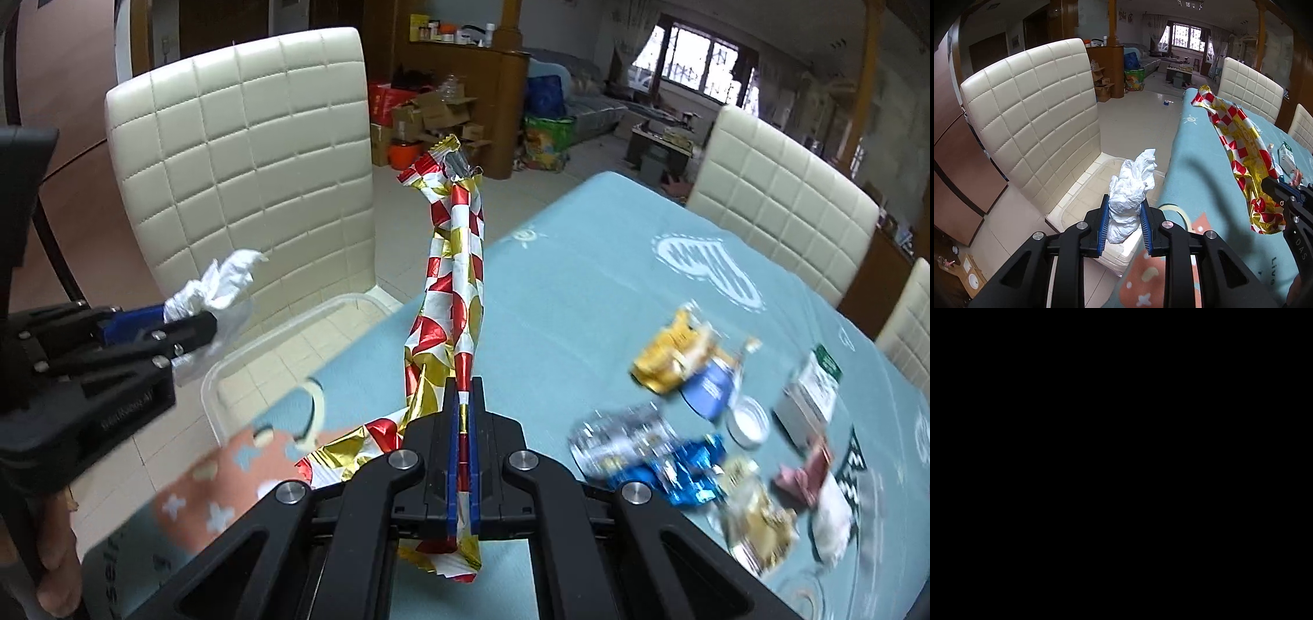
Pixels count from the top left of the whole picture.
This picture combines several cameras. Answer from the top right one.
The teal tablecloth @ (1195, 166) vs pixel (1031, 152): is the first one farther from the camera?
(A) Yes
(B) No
B

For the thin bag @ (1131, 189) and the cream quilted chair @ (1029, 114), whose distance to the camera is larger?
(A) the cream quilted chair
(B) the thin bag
A

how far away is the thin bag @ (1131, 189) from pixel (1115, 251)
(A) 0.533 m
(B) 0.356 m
B

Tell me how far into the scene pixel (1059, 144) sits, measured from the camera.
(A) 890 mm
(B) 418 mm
B

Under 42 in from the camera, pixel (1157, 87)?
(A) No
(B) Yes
A

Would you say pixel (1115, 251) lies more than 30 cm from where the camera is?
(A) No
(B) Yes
B

